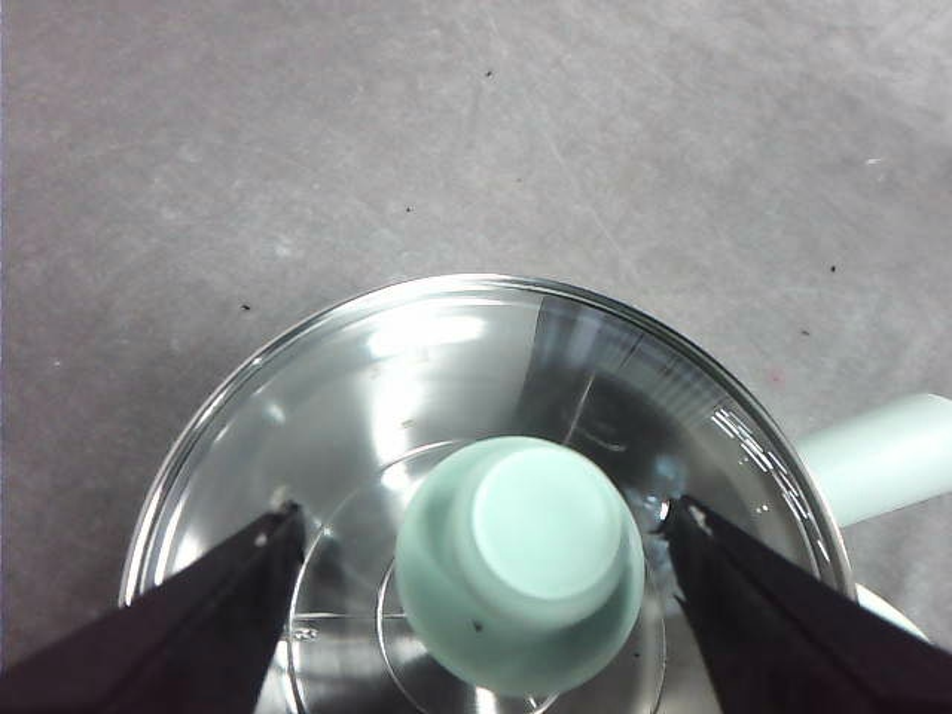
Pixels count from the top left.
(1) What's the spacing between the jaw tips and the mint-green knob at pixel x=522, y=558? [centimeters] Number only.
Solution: 1.3
